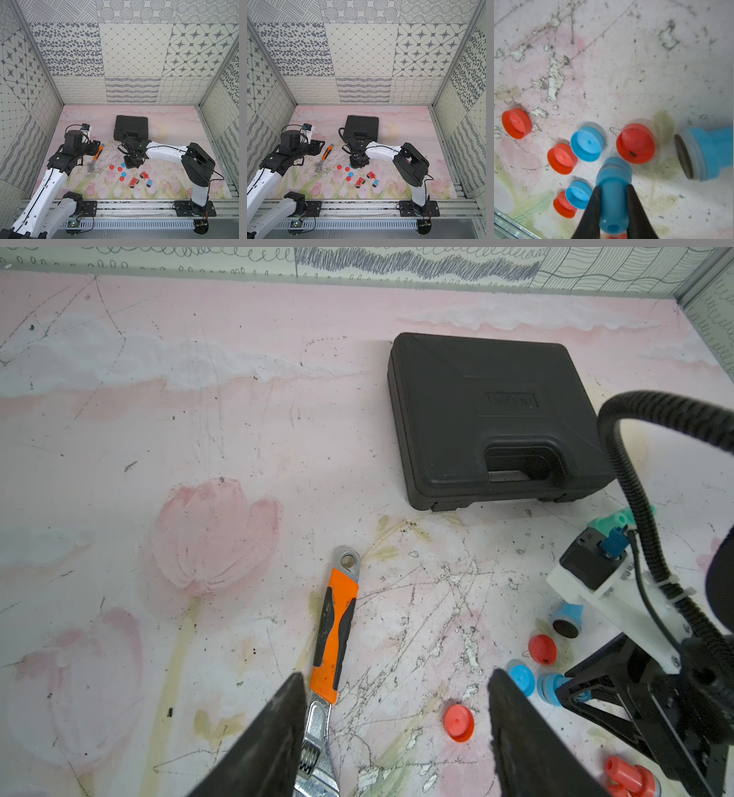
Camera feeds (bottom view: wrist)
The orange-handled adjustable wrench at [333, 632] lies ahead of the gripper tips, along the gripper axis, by 13.2 cm.
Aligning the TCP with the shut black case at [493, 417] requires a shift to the right.
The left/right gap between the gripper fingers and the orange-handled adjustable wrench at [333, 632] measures 5.5 cm to the left.
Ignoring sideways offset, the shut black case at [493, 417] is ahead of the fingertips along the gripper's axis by 26.8 cm.
